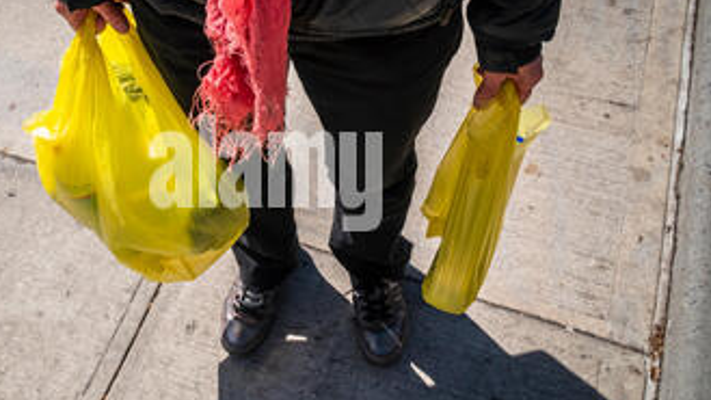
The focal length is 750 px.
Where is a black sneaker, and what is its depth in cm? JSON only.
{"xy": [381, 321], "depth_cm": 153.2}
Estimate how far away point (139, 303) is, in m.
1.67
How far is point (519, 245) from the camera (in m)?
1.67
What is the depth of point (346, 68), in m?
1.08
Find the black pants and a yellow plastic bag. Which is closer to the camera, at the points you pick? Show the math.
Black pants: at (342, 107), depth ≈ 115.7 cm
Yellow plastic bag: at (135, 161), depth ≈ 128.2 cm
Compare the depths: 115.7 < 128.2
Closer to the camera: black pants
